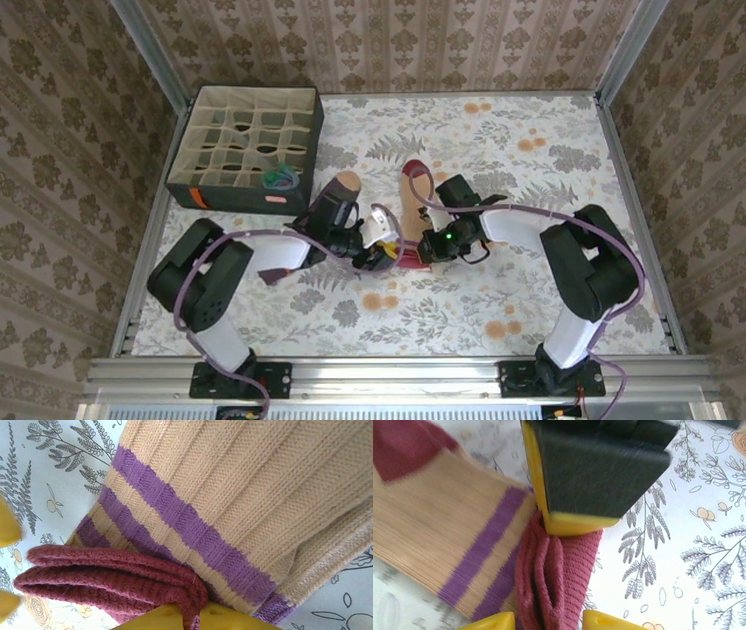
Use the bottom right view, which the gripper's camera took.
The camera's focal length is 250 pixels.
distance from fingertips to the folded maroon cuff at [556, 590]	17 millimetres.
